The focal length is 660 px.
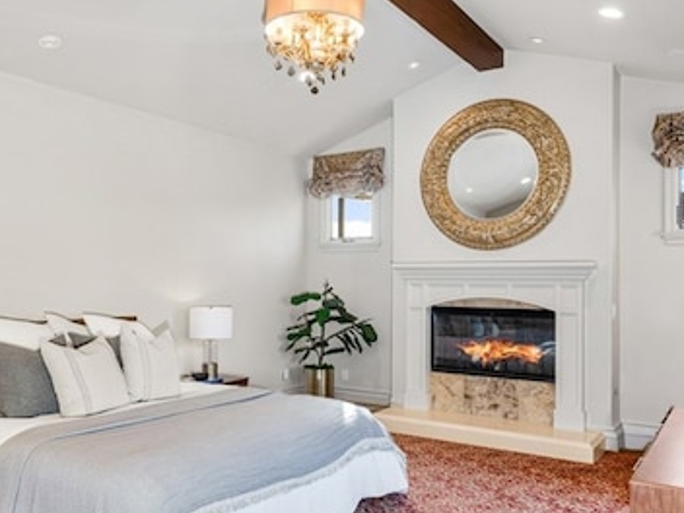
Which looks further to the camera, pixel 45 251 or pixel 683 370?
pixel 683 370

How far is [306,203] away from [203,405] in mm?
3851

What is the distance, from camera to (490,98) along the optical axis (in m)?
5.80

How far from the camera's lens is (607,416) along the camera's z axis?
536 cm

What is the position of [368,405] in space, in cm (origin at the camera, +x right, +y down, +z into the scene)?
(24, 149, 664)

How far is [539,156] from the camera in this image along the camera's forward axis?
5592 millimetres

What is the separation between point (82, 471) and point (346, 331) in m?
4.32

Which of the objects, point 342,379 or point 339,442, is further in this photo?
point 342,379

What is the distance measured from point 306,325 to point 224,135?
208cm

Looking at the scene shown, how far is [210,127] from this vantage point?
19.1 ft

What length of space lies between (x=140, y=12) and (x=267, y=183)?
2.84 meters

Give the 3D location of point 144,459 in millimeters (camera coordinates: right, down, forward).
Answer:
(-771, 794, 2480)

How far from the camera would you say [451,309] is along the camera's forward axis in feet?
19.9

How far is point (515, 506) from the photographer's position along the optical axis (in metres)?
3.94

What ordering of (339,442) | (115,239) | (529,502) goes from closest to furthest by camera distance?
(339,442) → (529,502) → (115,239)

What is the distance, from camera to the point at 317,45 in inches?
115

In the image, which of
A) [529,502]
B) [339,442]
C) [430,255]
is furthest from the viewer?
[430,255]

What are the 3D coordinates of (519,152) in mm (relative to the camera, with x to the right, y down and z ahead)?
(1440, -856, 5703)

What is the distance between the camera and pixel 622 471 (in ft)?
15.7

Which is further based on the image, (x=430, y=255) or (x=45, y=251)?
(x=430, y=255)

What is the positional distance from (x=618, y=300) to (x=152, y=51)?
4050 millimetres

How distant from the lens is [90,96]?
4749 millimetres

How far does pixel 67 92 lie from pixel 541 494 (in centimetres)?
417
